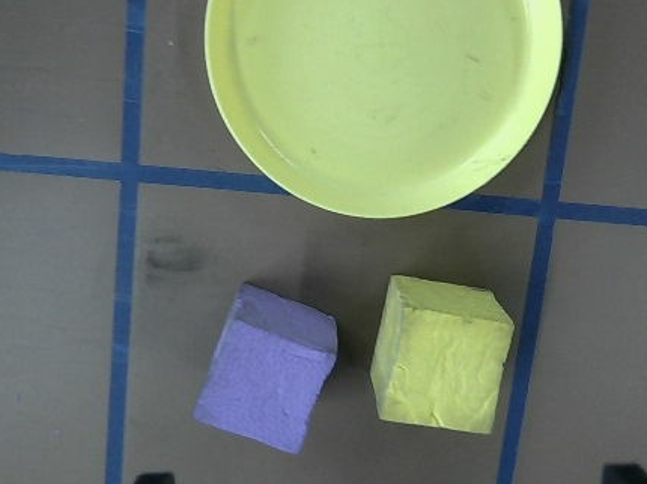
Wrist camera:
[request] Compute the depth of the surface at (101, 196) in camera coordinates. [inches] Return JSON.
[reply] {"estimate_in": 15.4}
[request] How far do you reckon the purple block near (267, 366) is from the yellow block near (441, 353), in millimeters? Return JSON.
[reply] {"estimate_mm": 88}
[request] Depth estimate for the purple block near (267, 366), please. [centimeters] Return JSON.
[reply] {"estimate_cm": 34.9}
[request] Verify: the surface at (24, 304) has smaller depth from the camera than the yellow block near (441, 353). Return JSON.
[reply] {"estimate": false}
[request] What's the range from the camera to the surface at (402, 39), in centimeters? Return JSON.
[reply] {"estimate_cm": 37.4}
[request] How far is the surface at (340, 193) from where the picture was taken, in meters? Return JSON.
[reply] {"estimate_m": 0.382}
